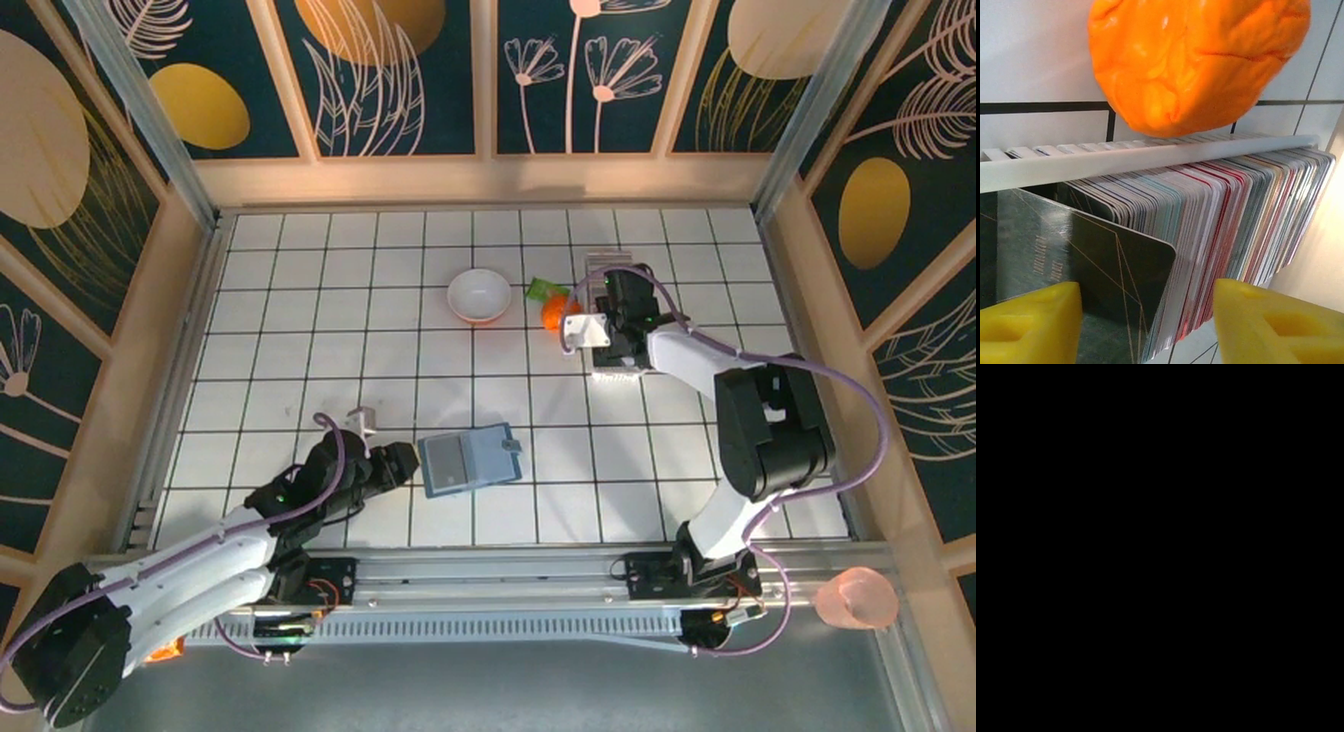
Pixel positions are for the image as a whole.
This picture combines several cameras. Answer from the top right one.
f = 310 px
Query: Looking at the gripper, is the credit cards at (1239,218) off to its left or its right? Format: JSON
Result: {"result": "right"}
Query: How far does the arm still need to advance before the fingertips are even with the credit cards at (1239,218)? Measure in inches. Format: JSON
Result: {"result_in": 1.6}
